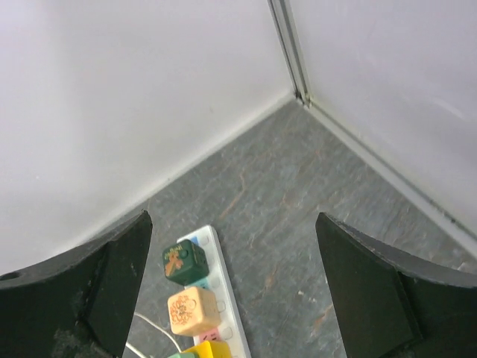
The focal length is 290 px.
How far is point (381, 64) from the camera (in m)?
0.408
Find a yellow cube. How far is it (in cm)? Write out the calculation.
Pixel: (194, 315)
Endpoints: (169, 317), (216, 305)
Size in pixels = √((216 - 169)² + (317 - 305)²) = 49 px
Actual size ≈ 7.4 cm
Depth = focal length × actual size / size in pixels = 290 × 7.4 / 49 = 43.8 cm
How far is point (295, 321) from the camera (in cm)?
45.1
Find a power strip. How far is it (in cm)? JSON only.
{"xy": [229, 332], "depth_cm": 44.8}
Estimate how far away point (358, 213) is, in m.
0.499
